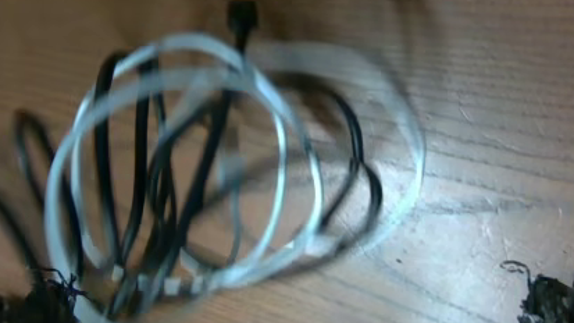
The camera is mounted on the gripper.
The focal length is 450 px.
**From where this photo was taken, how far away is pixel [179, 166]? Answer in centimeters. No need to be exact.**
29

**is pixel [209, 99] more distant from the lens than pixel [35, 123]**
no

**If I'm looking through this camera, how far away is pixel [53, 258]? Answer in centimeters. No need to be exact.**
38

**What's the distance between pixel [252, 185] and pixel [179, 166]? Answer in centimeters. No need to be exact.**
5

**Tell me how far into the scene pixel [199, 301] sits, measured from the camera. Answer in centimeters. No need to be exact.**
33

